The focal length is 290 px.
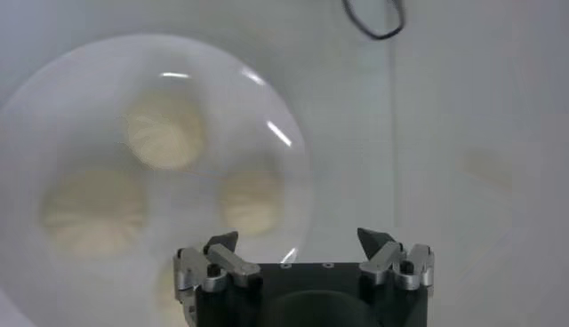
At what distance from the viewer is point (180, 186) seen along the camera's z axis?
1.049 ft

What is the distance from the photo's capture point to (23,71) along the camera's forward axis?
0.255m

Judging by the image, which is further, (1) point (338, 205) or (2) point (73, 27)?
(1) point (338, 205)

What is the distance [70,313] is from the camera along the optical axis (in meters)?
0.256

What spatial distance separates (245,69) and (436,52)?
30.5 cm

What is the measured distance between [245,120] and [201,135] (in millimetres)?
59

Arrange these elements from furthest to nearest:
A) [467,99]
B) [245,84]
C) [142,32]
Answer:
[467,99], [245,84], [142,32]

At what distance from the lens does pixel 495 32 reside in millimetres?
399

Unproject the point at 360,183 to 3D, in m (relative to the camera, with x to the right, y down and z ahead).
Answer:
(0.119, 0.024, 0.474)

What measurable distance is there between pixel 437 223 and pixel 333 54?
0.307 m

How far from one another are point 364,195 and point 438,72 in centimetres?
22.3

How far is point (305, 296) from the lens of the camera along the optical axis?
0.137 meters

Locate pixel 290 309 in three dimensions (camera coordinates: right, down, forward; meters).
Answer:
(0.001, 0.062, 0.129)

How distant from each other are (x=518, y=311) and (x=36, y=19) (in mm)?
627

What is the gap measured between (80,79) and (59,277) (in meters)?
0.177

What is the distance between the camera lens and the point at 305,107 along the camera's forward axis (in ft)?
1.399

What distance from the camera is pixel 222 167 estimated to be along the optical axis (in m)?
0.347

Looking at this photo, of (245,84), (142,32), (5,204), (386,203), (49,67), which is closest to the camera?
(5,204)

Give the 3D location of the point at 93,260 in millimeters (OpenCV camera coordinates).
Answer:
(-179, 85, 268)

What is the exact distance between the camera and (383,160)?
0.504 meters

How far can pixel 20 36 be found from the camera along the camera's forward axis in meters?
0.256

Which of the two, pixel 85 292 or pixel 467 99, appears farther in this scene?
pixel 467 99

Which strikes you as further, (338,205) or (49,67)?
(338,205)
